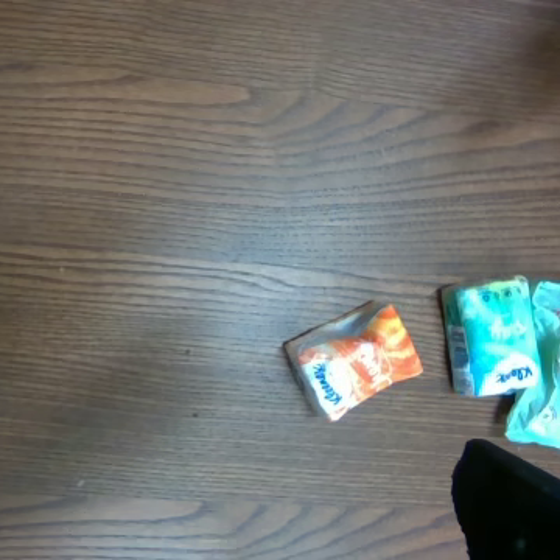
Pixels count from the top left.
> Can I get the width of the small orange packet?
Width-wise, the small orange packet comes in at 54 millimeters.
